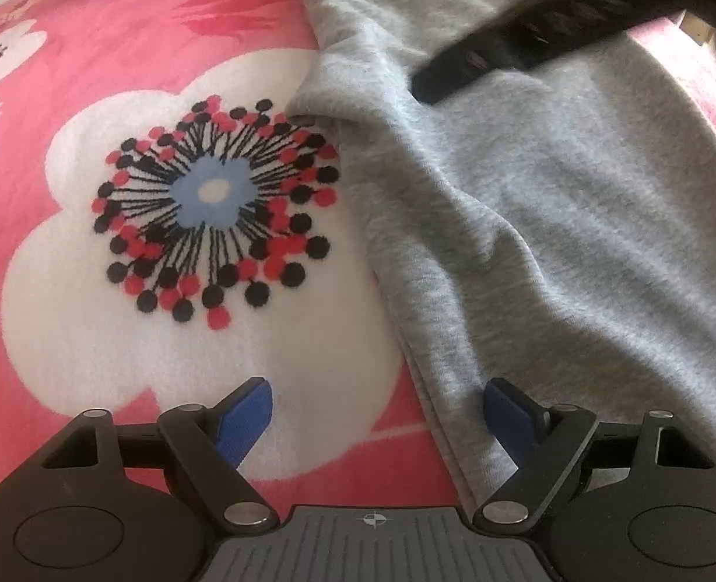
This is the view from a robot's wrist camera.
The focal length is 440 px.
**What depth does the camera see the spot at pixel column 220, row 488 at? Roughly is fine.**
approximately 7 cm

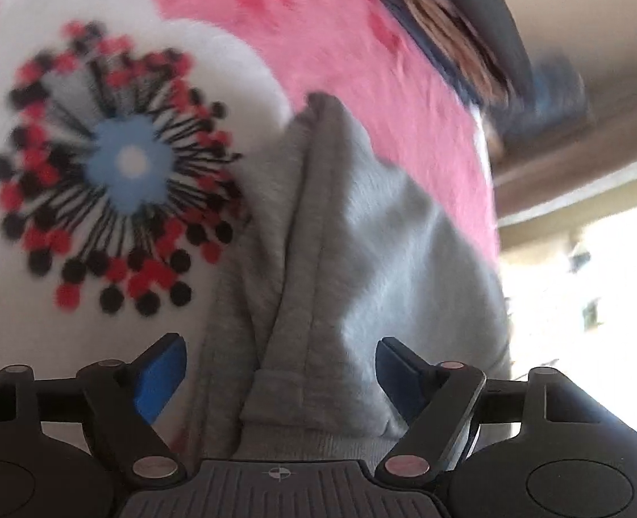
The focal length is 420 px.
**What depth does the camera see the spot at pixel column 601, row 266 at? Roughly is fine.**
approximately 172 cm

